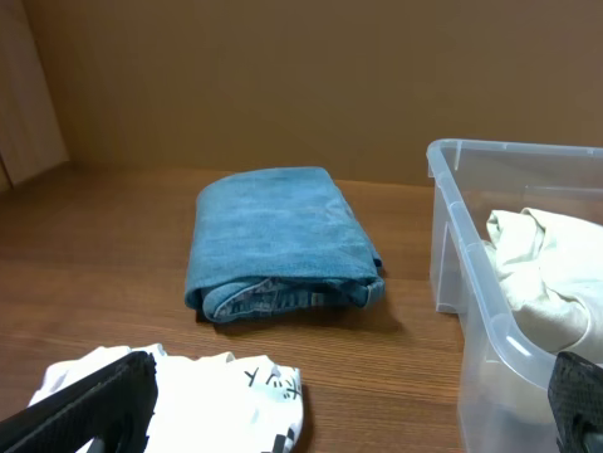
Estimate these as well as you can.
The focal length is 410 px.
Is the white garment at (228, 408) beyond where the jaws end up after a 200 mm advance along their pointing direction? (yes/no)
no
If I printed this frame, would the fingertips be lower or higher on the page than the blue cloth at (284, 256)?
lower
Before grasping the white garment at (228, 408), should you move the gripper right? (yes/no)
no
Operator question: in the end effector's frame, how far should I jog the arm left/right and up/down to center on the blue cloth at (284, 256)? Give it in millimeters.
62 mm left; 105 mm down
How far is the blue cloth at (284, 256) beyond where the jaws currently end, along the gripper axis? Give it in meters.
around 0.235 m
